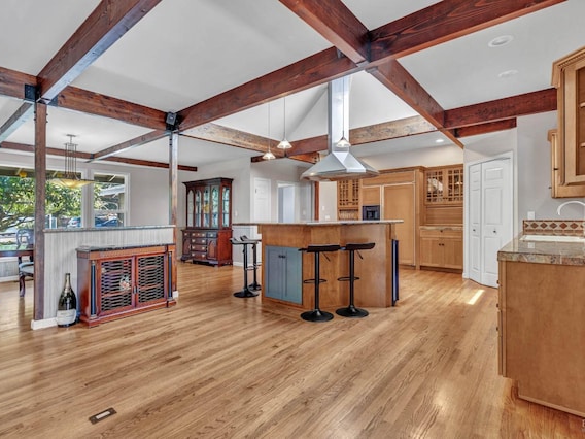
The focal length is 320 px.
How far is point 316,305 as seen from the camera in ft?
11.7

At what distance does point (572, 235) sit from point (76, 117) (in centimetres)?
640

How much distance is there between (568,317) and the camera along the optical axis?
1.80 metres

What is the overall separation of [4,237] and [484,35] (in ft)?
26.2

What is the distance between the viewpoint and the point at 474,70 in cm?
329

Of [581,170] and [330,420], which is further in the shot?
[581,170]

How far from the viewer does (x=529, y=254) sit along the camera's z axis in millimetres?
1897

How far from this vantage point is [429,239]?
640 centimetres

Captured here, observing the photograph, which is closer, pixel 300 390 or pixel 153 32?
pixel 300 390

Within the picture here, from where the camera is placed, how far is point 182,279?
5661 mm

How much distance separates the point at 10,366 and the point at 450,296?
4801 millimetres

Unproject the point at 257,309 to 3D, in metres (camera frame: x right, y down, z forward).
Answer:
(-0.42, 1.09, 3.86)

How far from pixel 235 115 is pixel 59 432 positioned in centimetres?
426

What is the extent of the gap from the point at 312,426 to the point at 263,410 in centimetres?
31

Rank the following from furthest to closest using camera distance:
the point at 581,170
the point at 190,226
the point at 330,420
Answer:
1. the point at 190,226
2. the point at 581,170
3. the point at 330,420

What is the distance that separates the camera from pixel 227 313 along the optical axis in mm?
3681

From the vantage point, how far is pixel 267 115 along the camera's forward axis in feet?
16.9

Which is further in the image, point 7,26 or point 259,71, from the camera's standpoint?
point 259,71

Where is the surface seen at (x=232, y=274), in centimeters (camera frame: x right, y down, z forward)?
(-116, 106, 614)

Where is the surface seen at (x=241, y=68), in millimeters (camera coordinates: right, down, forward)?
(-520, -1533, 3246)

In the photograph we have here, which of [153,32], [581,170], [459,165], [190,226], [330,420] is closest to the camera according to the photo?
[330,420]

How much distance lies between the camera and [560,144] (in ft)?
7.01

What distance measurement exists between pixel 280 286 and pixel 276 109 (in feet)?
9.01
